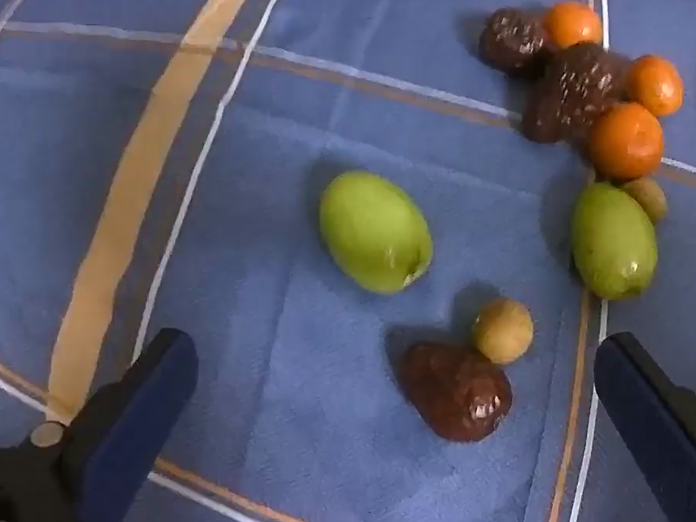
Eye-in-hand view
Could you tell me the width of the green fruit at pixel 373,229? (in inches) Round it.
2 inches.
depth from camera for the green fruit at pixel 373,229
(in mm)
181 millimeters.
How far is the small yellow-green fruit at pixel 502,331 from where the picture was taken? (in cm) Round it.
18 centimeters.
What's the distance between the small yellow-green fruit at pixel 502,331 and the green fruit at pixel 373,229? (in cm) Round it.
6 centimeters.
